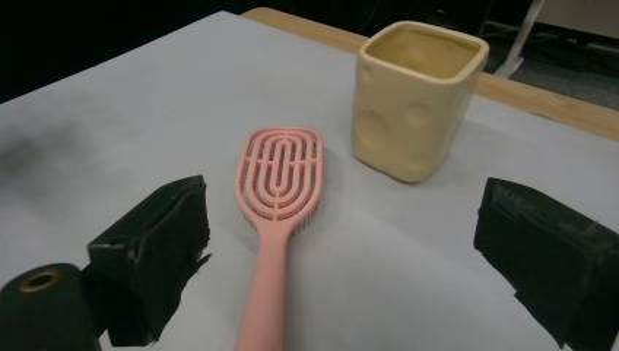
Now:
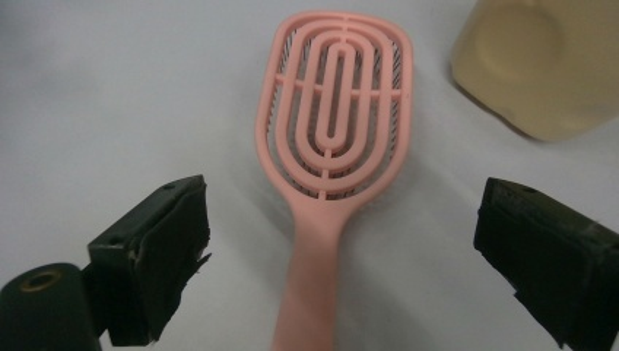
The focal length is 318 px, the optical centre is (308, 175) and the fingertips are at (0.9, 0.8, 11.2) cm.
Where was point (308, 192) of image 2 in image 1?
[267, 217]
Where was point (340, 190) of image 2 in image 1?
[285, 214]
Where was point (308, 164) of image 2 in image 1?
[266, 202]
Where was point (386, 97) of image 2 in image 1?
[308, 163]
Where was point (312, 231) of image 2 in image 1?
[270, 241]
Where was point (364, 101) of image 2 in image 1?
[296, 166]
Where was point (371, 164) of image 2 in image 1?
[301, 197]
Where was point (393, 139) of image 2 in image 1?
[313, 183]
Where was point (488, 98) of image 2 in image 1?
[373, 162]
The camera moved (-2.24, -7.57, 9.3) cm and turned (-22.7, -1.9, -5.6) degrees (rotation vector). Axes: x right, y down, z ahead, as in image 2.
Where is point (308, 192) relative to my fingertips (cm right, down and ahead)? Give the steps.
Same point in image 1: (267, 217)
Lens distortion: small
Corrected for the turn = (267, 217) rotated by (22.7, 1.9, 5.6) degrees = (279, 85)
Disparity in y = 85 - 192 = -107 px
Pixels from centre = 85 - 175 = -90 px
Depth = (focal length · move down - pixels from centre · move ahead) / disparity = (318 · (-7.57) - (-90) · 9.3) / (-107) = (-2407.26 - (-837)) / (-107) = -1570.26 / (-107) = 14.7 cm
Right of the camera = (x - centre x) · depth / focal length = (308 - 308) · 14.7 / 318 = 0.0 cm
Down from the camera = (y - centre y) · depth / focal length = (192 - 175) · 14.7 / 318 = 0.8 cm
From the fingertips = (right, down, depth) - fingertips = (0.0, 0.8, 14.7) - (0.9, 0.8, 11.2) = (-0.9, 0.0, 3.5) cm
Would closing now pinch that exact spot? no
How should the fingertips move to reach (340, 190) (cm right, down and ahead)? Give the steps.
Same point in image 1: (285, 214)
Lens distortion: small
Corrected for the turn = (285, 214) rotated by (22.7, 1.9, 5.6) degrees = (298, 84)
Disparity in y = 84 - 190 = -106 px
Pixels from centre = 84 - 175 = -91 px
Depth = (focal length · move down - pixels from centre · move ahead) / disparity = (318 · (-7.57) - (-91) · 9.3) / (-106) = (-2407.26 - (-846.3)) / (-106) = -1560.96 / (-106) = 14.7 cm
Right of the camera = (x - centre x) · depth / focal length = (340 - 308) · 14.7 / 318 = 1.5 cm
Down from the camera = (y - centre y) · depth / focal length = (190 - 175) · 14.7 / 318 = 0.7 cm
From the fingertips = (right, down, depth) - fingertips = (1.5, 0.7, 14.7) - (0.9, 0.8, 11.2) = (0.6, -0.1, 3.5) cm
Would closing now pinch that exact spot? no
